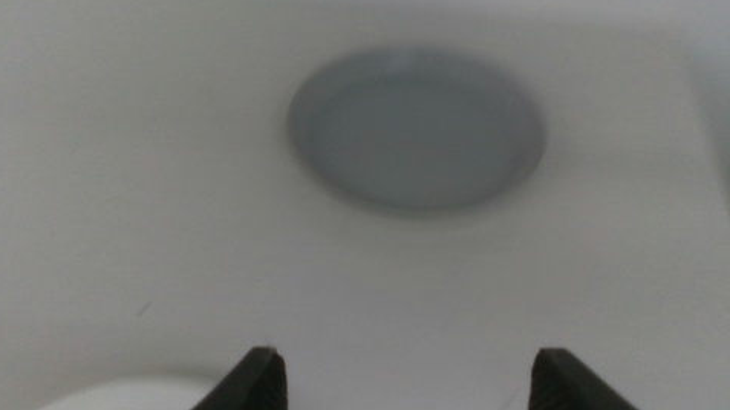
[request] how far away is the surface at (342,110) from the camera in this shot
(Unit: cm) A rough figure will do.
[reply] Close to 51 centimeters.
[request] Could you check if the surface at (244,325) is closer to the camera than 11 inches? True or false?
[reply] false
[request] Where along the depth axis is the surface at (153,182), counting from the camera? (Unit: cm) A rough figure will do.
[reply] It's roughly 47 centimeters from the lens.
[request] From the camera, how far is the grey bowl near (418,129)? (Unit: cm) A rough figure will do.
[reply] Roughly 50 centimeters from the viewpoint.
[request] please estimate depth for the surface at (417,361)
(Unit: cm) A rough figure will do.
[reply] Close to 39 centimeters.
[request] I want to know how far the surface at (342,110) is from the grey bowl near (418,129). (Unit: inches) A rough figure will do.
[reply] Close to 2 inches.
